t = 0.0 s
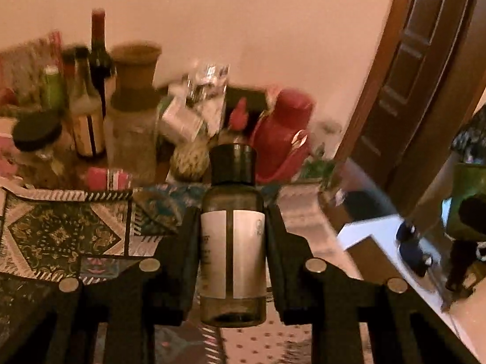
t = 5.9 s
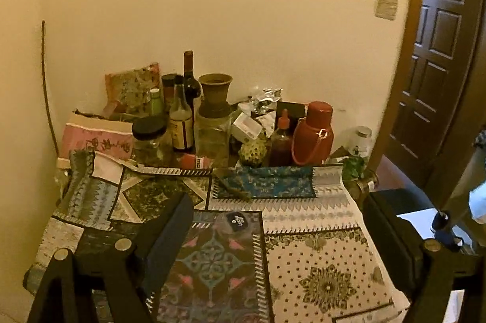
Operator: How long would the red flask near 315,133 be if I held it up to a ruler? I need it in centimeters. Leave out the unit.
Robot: 16.2
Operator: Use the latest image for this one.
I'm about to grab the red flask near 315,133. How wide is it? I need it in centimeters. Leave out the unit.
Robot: 10.0
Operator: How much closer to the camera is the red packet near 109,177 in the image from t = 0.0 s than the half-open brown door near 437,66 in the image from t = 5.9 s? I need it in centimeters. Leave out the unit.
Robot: 100.0
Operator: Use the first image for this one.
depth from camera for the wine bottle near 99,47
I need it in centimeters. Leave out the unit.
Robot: 43.9
